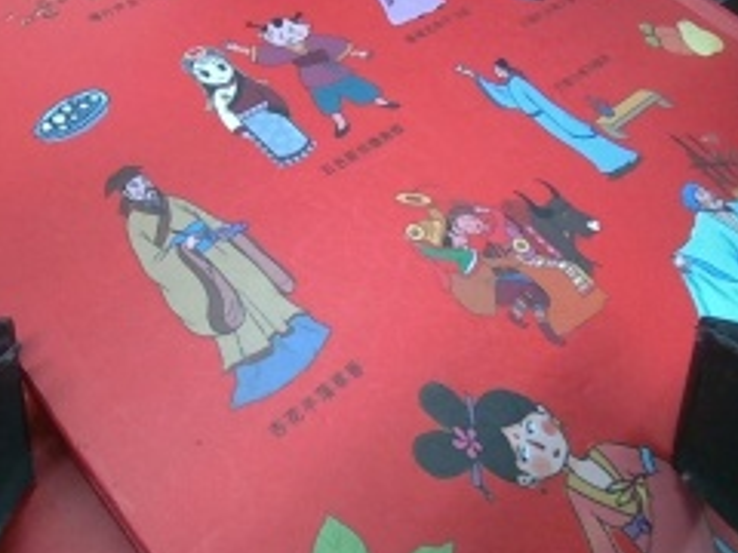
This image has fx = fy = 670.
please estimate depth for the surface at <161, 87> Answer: The depth is 108 mm.
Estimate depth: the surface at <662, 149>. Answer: 128 mm from the camera.
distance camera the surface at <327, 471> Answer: Depth: 80 mm.
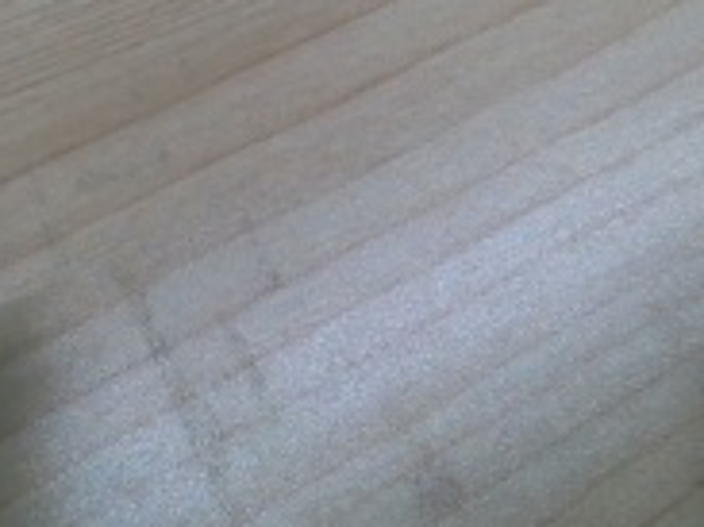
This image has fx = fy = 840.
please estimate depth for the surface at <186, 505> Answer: The depth is 94 mm.
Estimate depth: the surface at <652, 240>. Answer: 110 mm from the camera.
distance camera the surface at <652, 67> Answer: Depth: 120 mm.
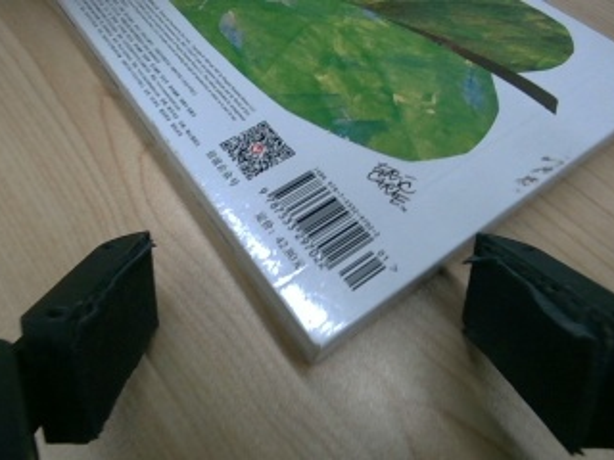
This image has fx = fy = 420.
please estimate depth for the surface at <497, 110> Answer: The depth is 102 mm.
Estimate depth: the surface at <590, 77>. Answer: 110 mm from the camera.
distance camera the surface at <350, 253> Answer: Depth: 83 mm.
